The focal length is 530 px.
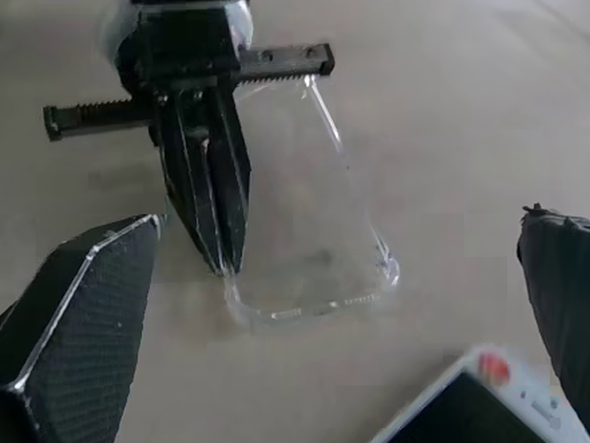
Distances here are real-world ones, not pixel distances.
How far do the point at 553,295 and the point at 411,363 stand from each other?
0.100m

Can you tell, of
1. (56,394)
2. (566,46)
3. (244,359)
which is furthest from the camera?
(566,46)

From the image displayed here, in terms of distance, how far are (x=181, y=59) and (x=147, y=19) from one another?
0.018 m

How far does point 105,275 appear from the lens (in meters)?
0.076

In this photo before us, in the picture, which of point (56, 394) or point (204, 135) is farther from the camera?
point (204, 135)

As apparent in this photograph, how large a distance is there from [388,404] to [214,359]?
0.193 ft

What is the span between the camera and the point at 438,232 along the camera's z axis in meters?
0.219

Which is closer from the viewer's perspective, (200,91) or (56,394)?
(56,394)

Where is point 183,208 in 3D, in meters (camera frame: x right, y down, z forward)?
(-0.038, -0.005, 0.180)

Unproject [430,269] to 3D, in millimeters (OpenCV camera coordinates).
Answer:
(52, 18, 206)

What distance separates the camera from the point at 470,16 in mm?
356

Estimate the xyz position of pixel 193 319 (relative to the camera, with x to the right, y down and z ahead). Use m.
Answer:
(-0.036, 0.035, 0.190)

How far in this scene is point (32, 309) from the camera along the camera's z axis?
64mm

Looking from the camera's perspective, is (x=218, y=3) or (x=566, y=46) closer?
(x=218, y=3)

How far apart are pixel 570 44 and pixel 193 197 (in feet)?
0.923

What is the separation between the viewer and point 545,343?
0.091m

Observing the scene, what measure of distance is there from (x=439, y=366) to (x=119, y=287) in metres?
0.130

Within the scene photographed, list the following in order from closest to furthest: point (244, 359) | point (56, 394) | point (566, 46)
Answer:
point (56, 394) < point (244, 359) < point (566, 46)

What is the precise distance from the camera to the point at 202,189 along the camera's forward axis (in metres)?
0.182

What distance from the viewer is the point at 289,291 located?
19.9cm

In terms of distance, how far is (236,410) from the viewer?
0.557 feet

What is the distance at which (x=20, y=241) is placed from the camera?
207mm

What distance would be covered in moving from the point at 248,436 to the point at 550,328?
0.349 ft
